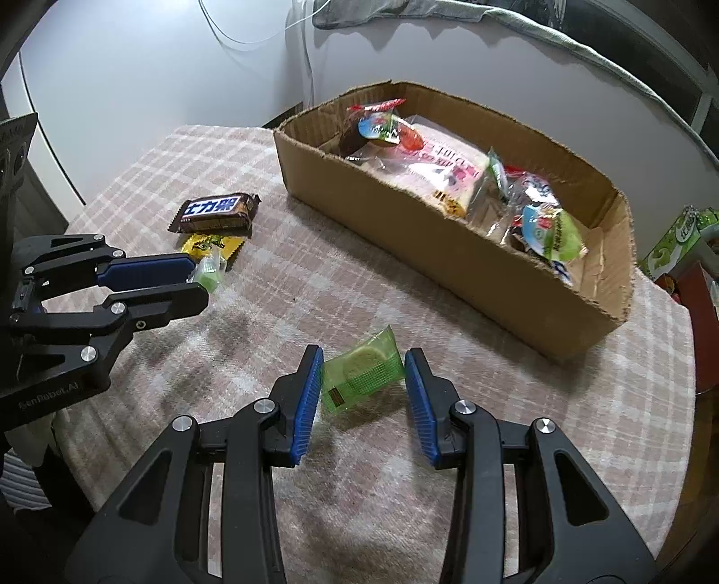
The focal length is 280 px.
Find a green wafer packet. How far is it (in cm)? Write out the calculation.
Pixel: (370, 365)
Endpoints: (348, 351), (372, 393)
Apparent span = √((372 − 348)² + (393 − 351)²) = 48 px
Physical span ≈ 2.2 cm
Distance = focal length × physical span ÷ apparent span = 280 × 2.2 ÷ 48 = 12.8 cm
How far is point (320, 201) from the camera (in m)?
0.20
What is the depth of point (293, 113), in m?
0.68
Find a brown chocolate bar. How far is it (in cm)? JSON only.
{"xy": [233, 211], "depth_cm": 19.0}
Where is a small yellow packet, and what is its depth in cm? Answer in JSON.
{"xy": [198, 244], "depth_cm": 18.6}
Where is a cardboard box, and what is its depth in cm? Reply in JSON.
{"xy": [557, 319], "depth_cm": 11.5}
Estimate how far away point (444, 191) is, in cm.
17.3
